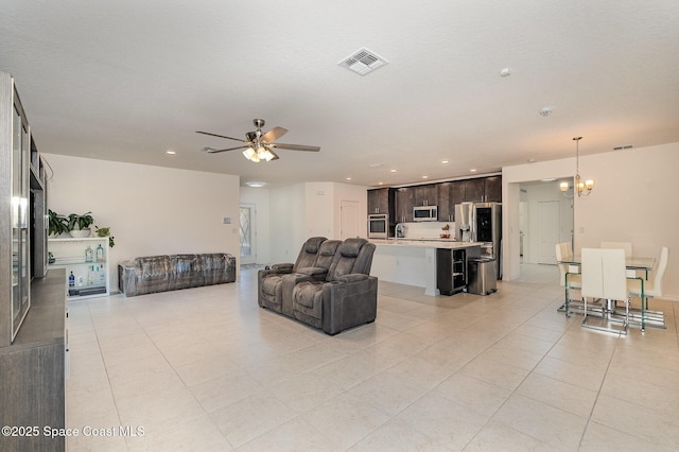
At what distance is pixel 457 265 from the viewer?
5.79 meters

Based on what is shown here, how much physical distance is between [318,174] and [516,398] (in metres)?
6.19

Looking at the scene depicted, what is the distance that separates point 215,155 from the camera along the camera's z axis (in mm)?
5500

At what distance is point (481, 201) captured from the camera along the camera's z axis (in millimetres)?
7488

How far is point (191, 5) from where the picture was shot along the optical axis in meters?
1.80

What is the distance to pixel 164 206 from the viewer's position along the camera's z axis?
6.62m

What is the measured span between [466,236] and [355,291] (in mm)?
4719

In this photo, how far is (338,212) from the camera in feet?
29.8

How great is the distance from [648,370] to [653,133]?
3.45m

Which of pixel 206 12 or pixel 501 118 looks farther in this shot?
pixel 501 118

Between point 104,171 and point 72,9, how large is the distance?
16.5 feet

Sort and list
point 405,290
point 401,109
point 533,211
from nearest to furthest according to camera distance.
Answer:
1. point 401,109
2. point 405,290
3. point 533,211

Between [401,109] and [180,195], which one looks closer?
[401,109]

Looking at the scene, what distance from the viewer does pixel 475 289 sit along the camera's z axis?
570cm

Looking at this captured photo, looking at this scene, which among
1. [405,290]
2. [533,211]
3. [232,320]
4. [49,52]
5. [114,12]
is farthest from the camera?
[533,211]

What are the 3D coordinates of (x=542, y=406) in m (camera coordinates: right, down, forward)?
(1.43, 1.27, 2.20)

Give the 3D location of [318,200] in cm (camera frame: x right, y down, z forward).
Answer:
(-59, -74, 891)

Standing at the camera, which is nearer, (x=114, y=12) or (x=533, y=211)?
(x=114, y=12)

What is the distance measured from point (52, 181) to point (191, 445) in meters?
5.86

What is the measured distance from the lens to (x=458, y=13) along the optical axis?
1.87m

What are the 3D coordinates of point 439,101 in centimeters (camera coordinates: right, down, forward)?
(103, -128, 319)

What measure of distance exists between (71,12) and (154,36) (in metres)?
0.42

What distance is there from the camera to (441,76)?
266cm
